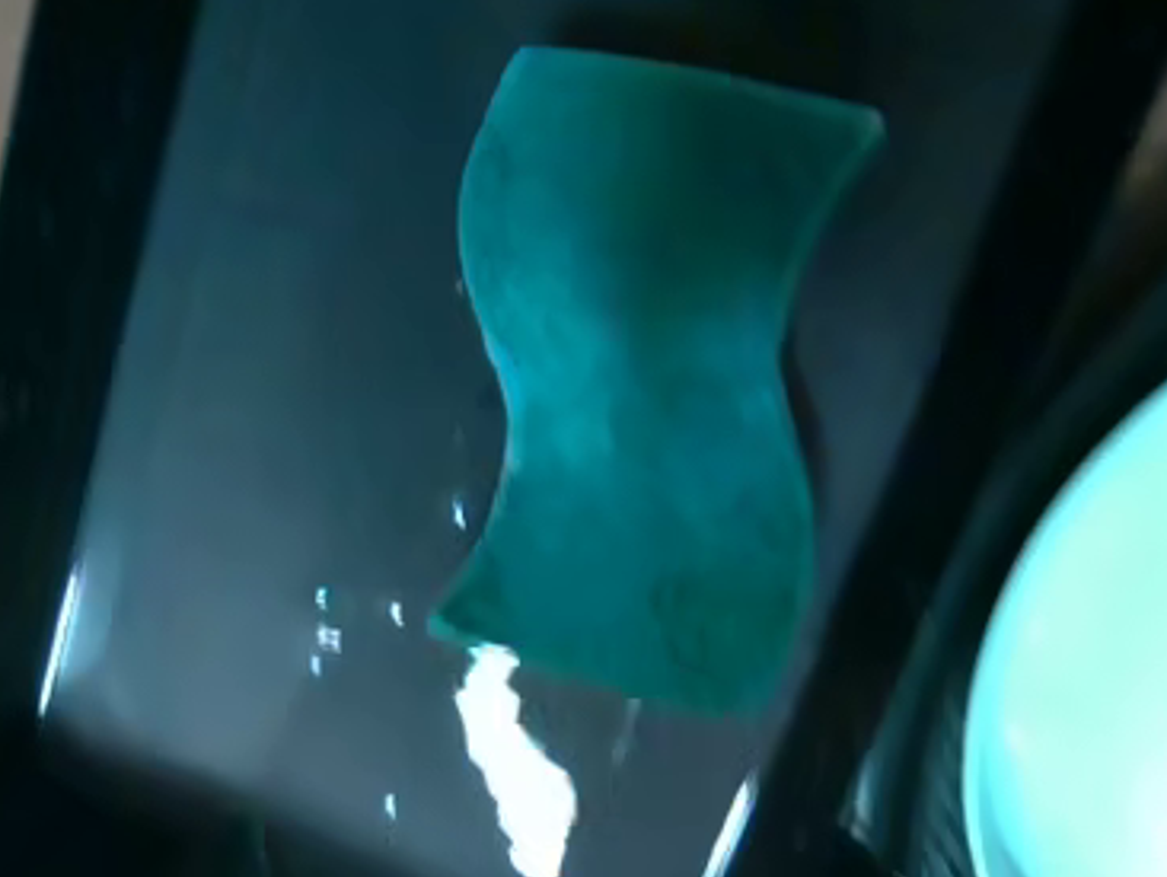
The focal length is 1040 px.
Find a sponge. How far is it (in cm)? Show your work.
Pixel: (648, 381)
Opposite edges: (589, 684), (688, 67)
Span in pixels = sqrt((688 - 589)^2 + (684 - 67)^2) = 625 px
Actual span ≈ 11.3 cm
Distance = focal length * actual span / span in pixels = 1040 * 11.3 / 625 = 18.8 cm
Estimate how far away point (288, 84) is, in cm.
21.8
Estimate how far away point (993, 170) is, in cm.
19.9
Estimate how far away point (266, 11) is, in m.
0.216
